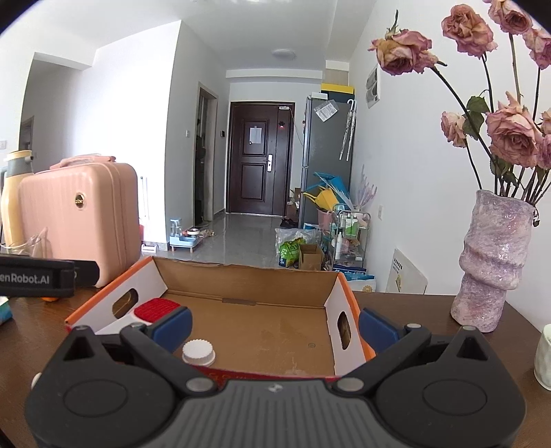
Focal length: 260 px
Operator: depth from camera for pixel <391, 160>
Robot: roughly 1.47 m
Operator: In terms of distance to the camera, which is greater: the white ribbed bottle cap seen at <199, 352> or pixel <356, 95>?
Robot: pixel <356, 95>
Operator: How far away does pixel <296, 256> sit from the point where this was shot?
Robot: roughly 2.47 m
Operator: How far away from the viewer does pixel <391, 186> sit?
Robot: roughly 1.48 m
Operator: Checking: how far is pixel <402, 263> from the white ribbed bottle cap seen at <199, 352>?
Robot: roughly 1.18 m
Operator: How far into the scene is pixel <402, 263>, counting from the camera?
Robot: roughly 1.20 m
Operator: Any idea how far pixel <437, 227> is from pixel <356, 95>?
Robot: roughly 2.28 m
Operator: Where along the depth axis is pixel <437, 227>, counting from the camera?
Robot: roughly 0.90 m
